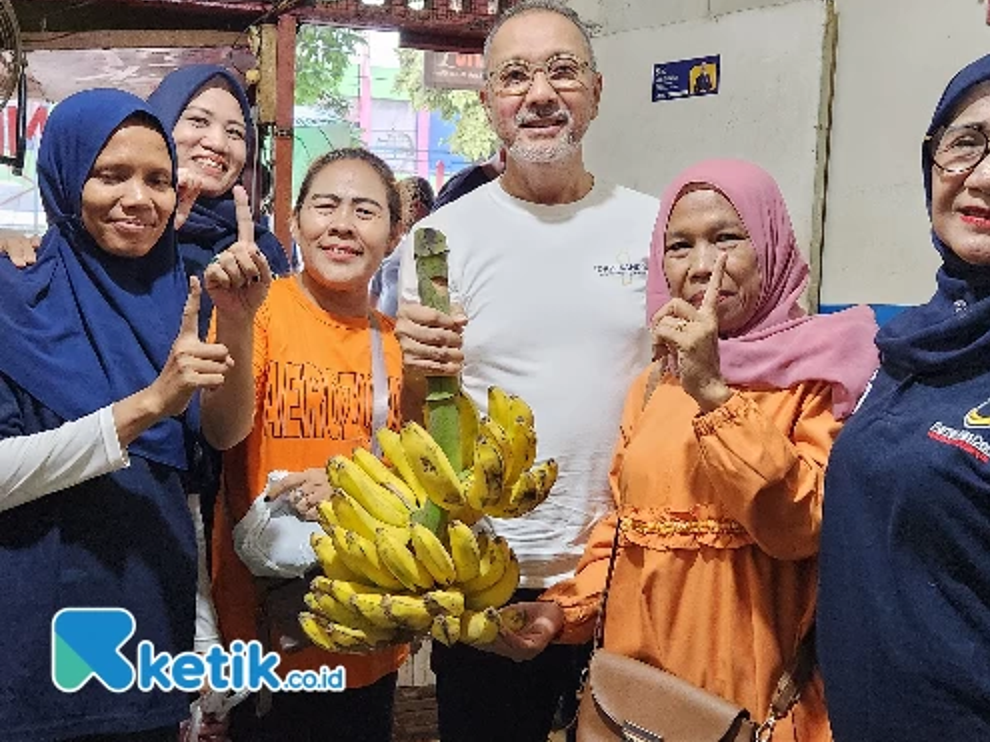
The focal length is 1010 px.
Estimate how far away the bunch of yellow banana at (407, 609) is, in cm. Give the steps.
Edge pixels: (309, 588), (516, 587)
Physical size ≈ 27.4 cm
Size in the image = √((516 - 309)² + (588 - 587)²) = 207 px
Distance from the camera = focal length × physical size / size in the image = 1010 × 27.4 / 207 = 133.7 cm
